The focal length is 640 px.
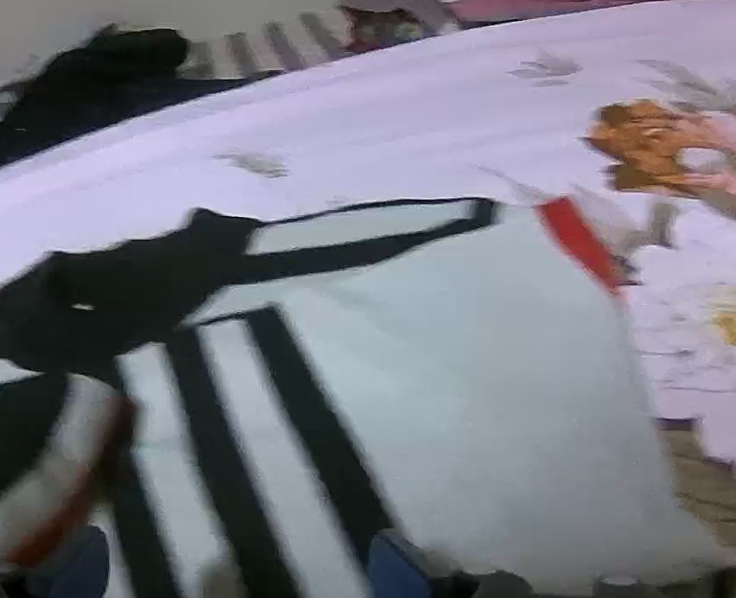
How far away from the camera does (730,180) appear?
315 mm

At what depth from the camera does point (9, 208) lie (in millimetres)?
433

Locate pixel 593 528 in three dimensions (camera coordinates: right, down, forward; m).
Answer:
(0.070, 0.065, 0.177)

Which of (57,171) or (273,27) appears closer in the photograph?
(57,171)

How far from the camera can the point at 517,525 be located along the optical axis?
0.598 feet

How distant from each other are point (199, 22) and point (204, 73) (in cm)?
37.8

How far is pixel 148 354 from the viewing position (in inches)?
10.44

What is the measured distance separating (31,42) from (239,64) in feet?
2.227

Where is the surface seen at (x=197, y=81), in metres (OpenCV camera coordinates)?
(-0.340, -0.468, 1.277)

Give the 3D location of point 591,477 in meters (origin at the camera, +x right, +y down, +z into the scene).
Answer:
(0.073, 0.053, 0.191)

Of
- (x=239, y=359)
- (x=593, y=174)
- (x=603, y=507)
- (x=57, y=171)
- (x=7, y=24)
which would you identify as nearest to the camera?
(x=603, y=507)

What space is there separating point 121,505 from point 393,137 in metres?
0.280

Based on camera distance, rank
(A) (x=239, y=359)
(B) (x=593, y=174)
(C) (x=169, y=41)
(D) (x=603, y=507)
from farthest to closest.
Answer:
(C) (x=169, y=41) → (B) (x=593, y=174) → (A) (x=239, y=359) → (D) (x=603, y=507)

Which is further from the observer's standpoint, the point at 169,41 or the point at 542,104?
the point at 169,41

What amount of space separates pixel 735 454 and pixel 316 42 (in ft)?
4.787

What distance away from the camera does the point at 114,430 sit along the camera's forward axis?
0.225 m

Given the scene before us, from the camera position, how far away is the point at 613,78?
0.419 meters

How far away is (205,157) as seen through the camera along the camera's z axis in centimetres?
42.3

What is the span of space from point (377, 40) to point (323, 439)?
47.07 inches

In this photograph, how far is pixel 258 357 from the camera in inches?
9.97

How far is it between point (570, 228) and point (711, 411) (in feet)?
0.340

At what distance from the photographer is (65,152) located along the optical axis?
0.492 meters

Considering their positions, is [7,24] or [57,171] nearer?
[57,171]
